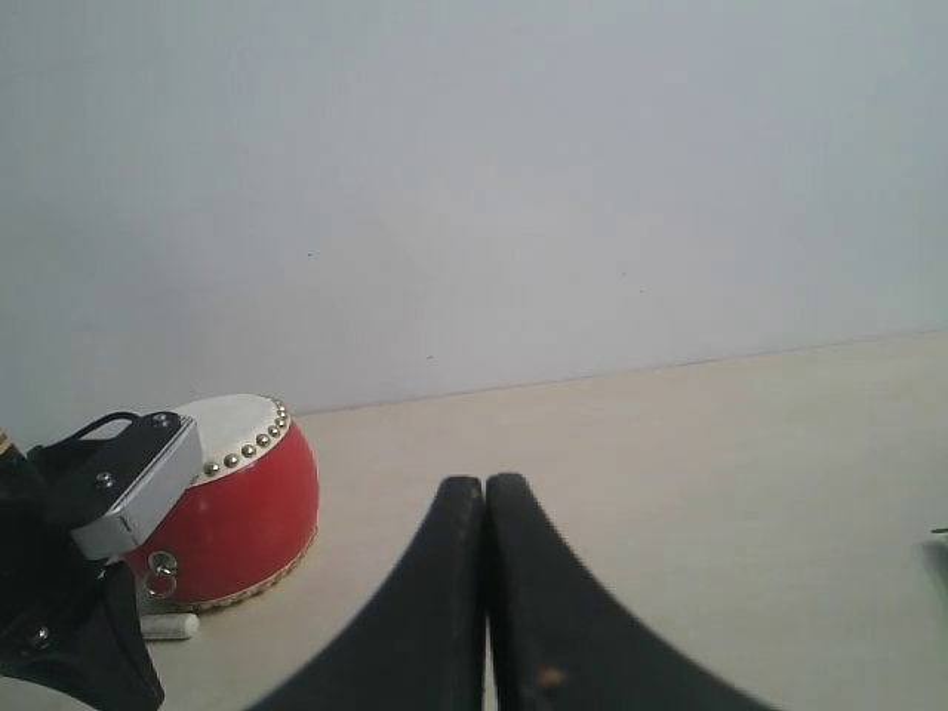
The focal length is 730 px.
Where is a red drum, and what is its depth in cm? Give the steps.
Position in the image: (242, 525)
Opposite edges: (199, 607), (270, 398)
Apparent size = √((270 − 199)² + (607 − 398)²) = 221 px
Real size ≈ 14.0 cm
Distance = focal length × real size ÷ apparent size = 730 × 14.0 ÷ 221 = 46.2 cm
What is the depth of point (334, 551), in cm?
51.6
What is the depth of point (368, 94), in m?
0.599
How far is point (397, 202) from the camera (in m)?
0.636
